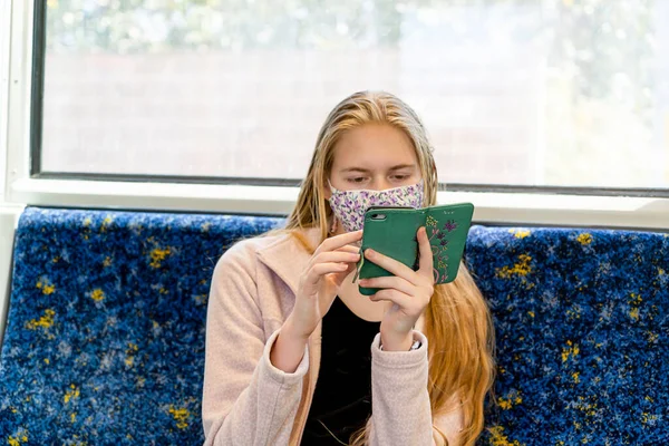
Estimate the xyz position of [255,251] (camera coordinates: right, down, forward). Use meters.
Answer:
(-0.15, 0.05, 1.58)

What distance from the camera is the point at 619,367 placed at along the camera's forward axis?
1642 mm

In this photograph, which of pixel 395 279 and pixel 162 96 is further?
pixel 162 96

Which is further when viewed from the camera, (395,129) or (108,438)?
(108,438)

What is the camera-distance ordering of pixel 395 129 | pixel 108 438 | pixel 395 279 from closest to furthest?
pixel 395 279, pixel 395 129, pixel 108 438

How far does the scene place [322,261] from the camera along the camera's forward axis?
1.30 meters

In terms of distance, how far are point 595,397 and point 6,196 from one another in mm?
1436

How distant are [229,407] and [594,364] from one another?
2.40ft

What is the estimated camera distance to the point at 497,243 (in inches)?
67.2

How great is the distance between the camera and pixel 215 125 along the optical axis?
2.01 metres

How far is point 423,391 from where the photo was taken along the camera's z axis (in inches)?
54.8

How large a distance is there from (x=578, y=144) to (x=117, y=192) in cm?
107

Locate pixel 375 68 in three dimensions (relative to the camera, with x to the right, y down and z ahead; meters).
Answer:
(0.09, -0.36, 1.91)

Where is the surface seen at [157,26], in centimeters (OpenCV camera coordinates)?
(-43, -48, 202)

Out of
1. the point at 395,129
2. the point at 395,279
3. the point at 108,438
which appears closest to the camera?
the point at 395,279

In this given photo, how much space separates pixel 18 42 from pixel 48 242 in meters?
0.51

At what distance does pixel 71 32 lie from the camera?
207cm

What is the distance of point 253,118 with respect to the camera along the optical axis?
78.4 inches

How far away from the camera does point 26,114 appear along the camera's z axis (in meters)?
2.05

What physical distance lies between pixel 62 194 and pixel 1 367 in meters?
0.43

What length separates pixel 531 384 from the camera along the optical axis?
1.67m

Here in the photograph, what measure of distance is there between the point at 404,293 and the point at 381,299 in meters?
0.04

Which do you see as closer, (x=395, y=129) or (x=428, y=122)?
(x=395, y=129)
